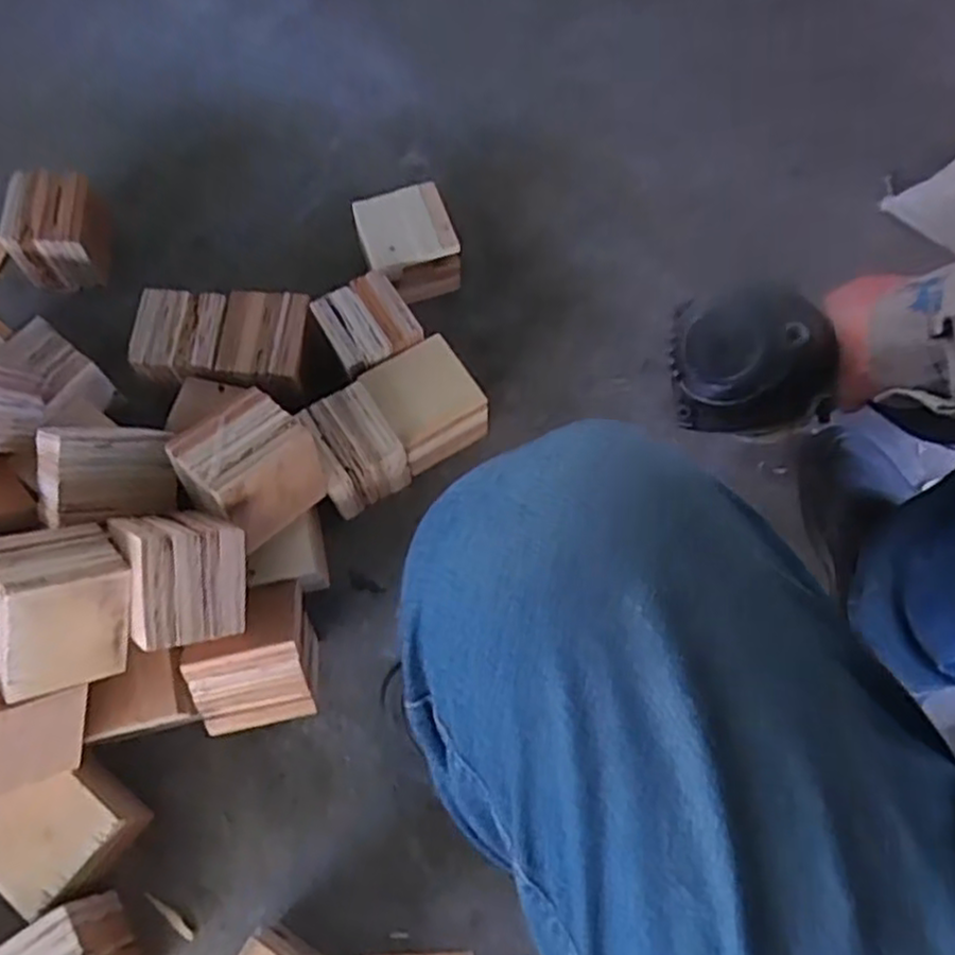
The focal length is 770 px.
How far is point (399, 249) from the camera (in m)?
0.776
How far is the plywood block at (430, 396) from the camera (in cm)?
75.3
